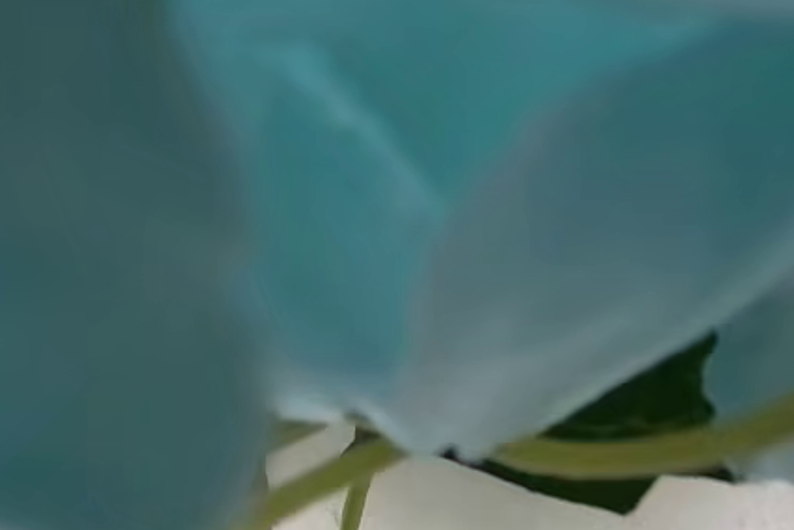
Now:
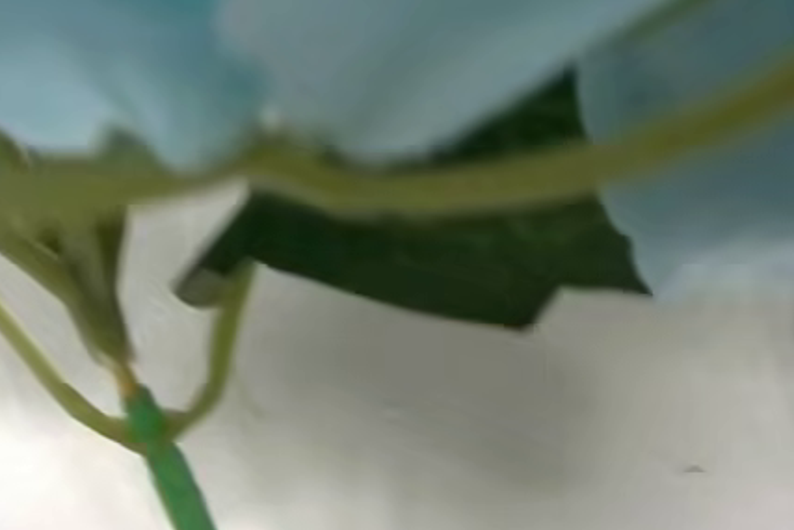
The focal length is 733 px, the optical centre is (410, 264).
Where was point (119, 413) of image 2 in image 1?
out of view
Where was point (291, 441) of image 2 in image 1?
out of view
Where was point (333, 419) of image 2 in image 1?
out of view
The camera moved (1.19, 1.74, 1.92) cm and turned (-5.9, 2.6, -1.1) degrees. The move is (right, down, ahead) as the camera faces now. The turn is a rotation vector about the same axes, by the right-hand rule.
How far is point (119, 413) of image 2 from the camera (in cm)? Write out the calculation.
Match in image 1: out of view, so can't triangulate
Depth ≈ 11.9 cm
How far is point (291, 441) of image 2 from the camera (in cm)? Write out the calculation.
Match in image 1: out of view, so can't triangulate
Depth ≈ 12.0 cm
